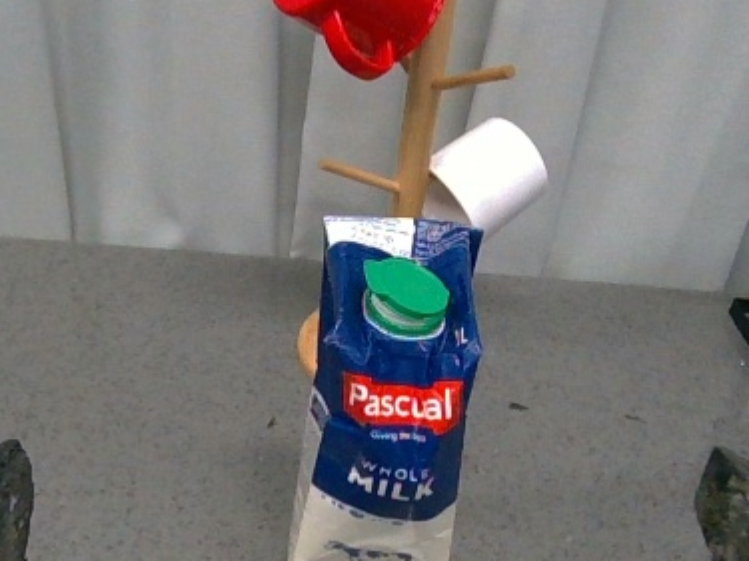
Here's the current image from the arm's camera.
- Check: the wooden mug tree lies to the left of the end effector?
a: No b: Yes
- a: No
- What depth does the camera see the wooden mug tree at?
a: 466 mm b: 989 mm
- a: 466 mm
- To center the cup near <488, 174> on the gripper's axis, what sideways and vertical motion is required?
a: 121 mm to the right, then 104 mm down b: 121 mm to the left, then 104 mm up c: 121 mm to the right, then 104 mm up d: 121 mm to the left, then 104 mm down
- a: 121 mm to the right, then 104 mm down
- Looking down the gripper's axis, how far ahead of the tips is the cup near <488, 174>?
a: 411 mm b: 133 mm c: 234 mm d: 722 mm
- a: 411 mm
